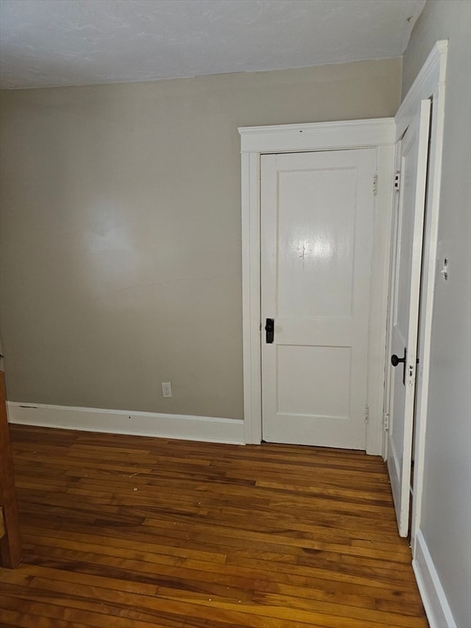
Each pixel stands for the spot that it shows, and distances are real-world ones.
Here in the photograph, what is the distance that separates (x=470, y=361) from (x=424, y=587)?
3.41 feet

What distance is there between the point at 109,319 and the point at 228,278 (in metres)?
0.99

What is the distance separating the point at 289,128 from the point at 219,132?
46 cm

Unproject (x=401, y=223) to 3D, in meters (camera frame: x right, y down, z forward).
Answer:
(0.94, -0.51, 2.27)

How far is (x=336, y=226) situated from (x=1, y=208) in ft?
8.22

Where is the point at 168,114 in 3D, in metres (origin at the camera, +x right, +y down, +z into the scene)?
(-0.45, -1.35, 2.70)

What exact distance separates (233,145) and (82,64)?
1.03 metres

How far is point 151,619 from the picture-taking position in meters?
1.59

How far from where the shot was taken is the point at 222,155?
2.68m

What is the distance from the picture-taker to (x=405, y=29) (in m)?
2.07

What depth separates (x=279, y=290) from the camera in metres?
2.78

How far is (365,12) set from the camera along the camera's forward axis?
1.92 m

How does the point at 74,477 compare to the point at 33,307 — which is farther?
the point at 33,307

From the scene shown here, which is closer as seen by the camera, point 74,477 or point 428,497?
point 428,497

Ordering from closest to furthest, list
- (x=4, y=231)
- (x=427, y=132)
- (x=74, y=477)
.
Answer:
(x=427, y=132) < (x=74, y=477) < (x=4, y=231)

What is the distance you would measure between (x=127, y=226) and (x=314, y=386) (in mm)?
1760

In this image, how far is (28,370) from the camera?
10.8 feet

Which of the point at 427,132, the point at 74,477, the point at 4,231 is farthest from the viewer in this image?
the point at 4,231

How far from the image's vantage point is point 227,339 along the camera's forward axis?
289cm

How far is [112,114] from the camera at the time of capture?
9.12ft

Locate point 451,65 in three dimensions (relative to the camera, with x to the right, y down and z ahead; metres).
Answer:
(0.77, -0.89, 1.44)

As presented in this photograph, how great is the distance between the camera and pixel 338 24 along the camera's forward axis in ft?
6.63

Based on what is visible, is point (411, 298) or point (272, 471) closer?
point (411, 298)
